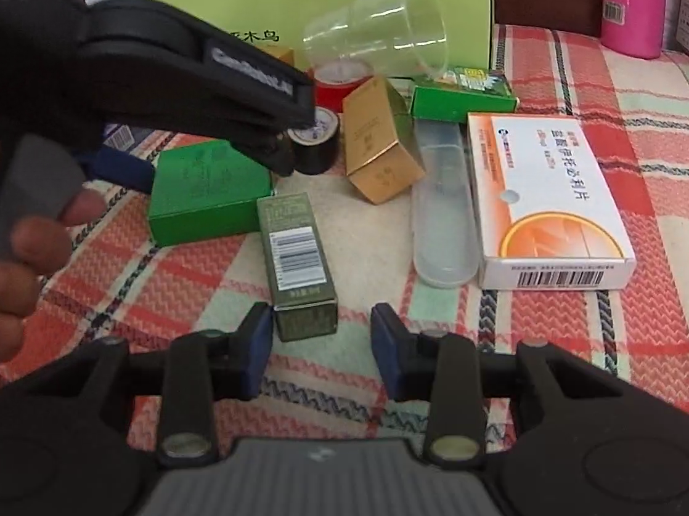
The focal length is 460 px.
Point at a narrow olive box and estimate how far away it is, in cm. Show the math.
Location: (303, 294)
Edge pixels: (267, 271), (325, 260)
Size in pixels = sqrt((325 - 267)^2 + (271 - 260)^2) = 59 px
Physical size ≈ 2.0 cm
Distance = focal length * physical size / size in pixels = 460 * 2.0 / 59 = 15.6 cm
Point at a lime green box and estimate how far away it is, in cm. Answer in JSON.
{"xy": [207, 188], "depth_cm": 21.3}
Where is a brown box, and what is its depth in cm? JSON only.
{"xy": [378, 132], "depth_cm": 21.7}
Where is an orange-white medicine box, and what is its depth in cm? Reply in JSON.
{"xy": [553, 229], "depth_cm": 16.8}
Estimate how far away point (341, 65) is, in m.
0.28
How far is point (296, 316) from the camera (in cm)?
15.1
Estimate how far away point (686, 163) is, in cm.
21.4
